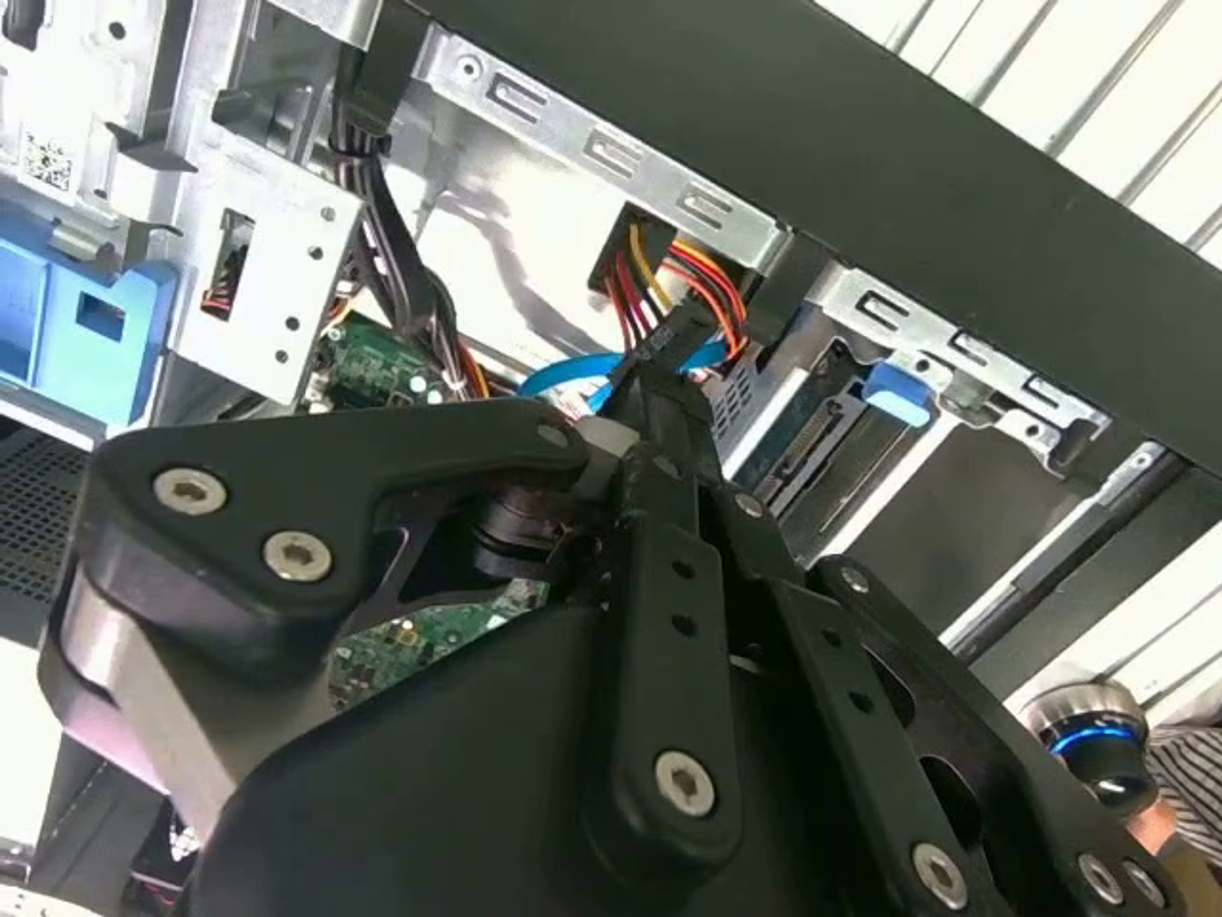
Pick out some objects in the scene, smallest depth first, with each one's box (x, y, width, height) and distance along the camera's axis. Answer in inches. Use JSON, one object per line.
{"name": "blue plastic bracket", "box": [0, 208, 178, 218], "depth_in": 7.2}
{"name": "blue cable", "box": [517, 342, 210, 69], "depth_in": 9.0}
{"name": "black cable bundle", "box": [330, 48, 147, 349], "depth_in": 9.1}
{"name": "green circuit board", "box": [323, 317, 126, 92], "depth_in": 13.9}
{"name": "green circuit board", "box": [330, 581, 216, 130], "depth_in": 17.8}

